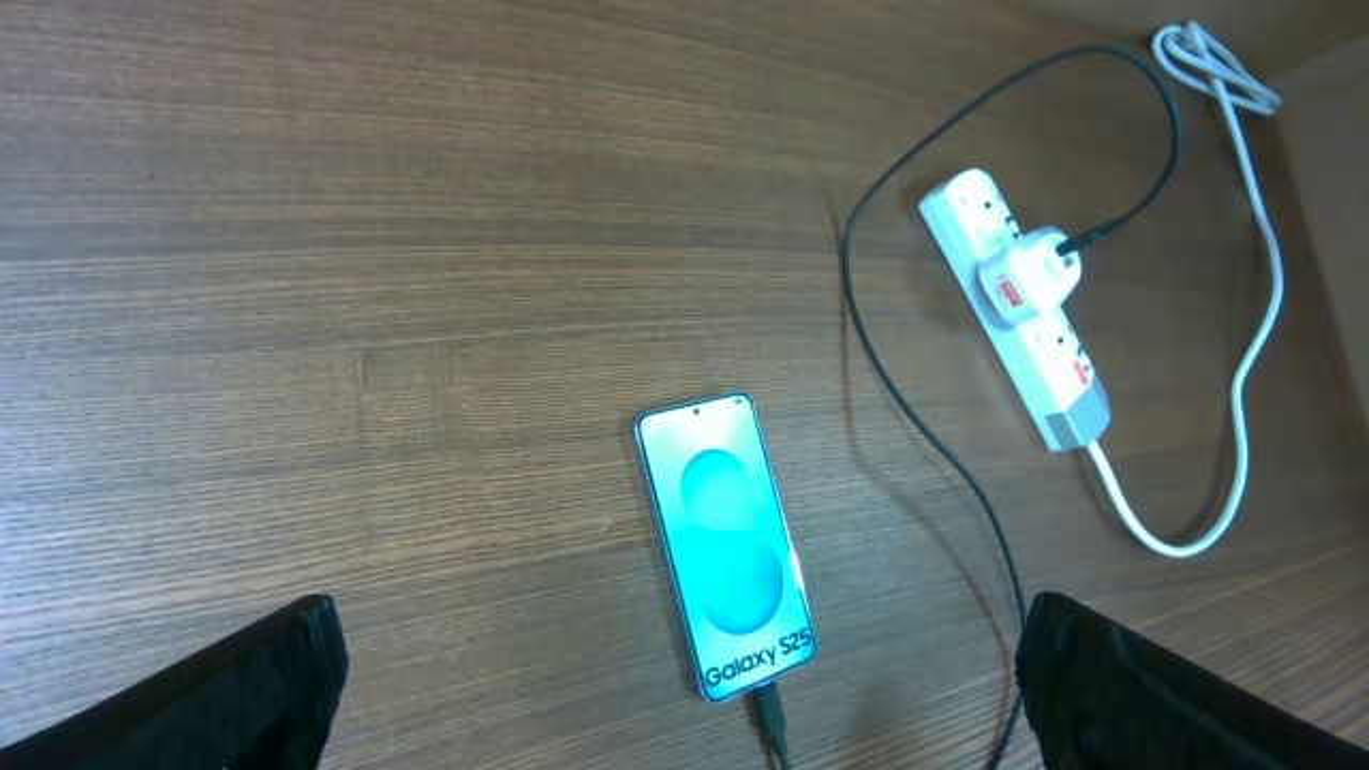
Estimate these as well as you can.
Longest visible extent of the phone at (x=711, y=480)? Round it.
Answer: 0.15 m.
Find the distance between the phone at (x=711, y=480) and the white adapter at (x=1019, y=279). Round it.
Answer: 0.24 m.
